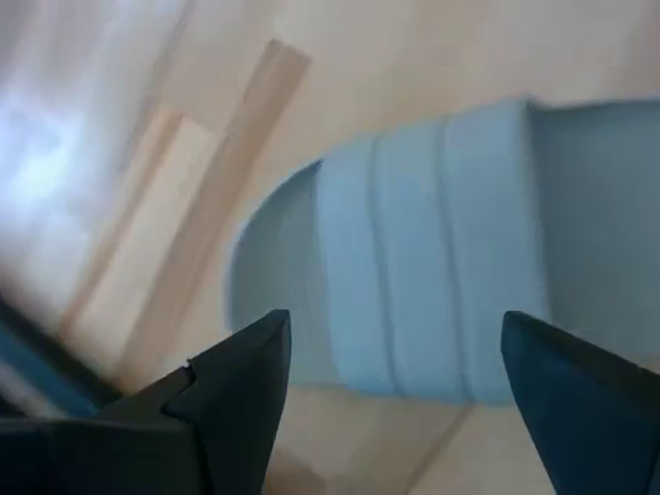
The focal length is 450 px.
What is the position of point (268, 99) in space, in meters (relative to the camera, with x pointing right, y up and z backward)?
(-0.028, 0.069, -0.209)

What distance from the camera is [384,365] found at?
0.153 meters

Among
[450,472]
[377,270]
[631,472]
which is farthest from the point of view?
[450,472]

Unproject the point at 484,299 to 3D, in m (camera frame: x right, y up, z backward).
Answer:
(0.047, -0.016, -0.132)

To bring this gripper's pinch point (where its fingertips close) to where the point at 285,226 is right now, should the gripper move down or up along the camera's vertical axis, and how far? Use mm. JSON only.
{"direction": "up", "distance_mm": 30}

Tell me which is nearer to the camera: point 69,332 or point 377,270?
point 377,270

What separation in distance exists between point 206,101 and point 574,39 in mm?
163

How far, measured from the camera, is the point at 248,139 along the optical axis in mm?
213

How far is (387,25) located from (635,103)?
0.105 metres

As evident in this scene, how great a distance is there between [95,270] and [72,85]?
9.7cm

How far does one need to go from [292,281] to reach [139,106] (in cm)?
11.9

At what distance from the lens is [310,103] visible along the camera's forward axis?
0.667 feet

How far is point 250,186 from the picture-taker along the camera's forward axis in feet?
0.699

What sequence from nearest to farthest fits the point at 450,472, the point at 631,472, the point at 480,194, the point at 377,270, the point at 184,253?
the point at 631,472 → the point at 480,194 → the point at 377,270 → the point at 450,472 → the point at 184,253

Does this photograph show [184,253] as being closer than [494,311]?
No

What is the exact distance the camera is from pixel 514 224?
0.412 feet

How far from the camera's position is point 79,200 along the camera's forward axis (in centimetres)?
24.2

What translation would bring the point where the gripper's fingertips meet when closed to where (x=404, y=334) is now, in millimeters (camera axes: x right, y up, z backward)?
(8, -9, -38)

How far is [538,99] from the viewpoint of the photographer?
0.570 ft

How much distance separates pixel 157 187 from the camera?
0.747ft

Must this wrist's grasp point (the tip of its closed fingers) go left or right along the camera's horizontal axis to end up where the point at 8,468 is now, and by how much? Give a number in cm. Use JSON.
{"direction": "left", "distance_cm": 4.2}

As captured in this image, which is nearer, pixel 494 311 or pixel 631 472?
pixel 631 472

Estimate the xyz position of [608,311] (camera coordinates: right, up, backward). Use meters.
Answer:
(0.108, -0.025, -0.165)

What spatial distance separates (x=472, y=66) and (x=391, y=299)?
105mm

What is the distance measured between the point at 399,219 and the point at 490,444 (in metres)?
0.111

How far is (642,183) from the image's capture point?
163mm

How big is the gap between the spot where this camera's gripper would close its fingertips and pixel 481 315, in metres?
0.038
